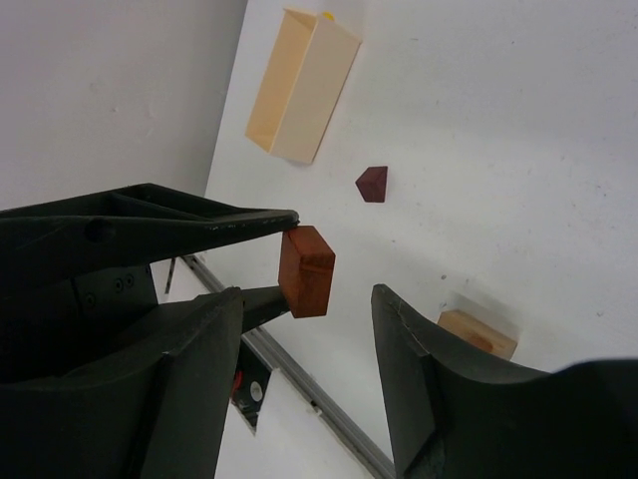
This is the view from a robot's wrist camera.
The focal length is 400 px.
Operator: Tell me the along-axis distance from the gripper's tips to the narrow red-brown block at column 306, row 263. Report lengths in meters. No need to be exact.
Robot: 0.01 m
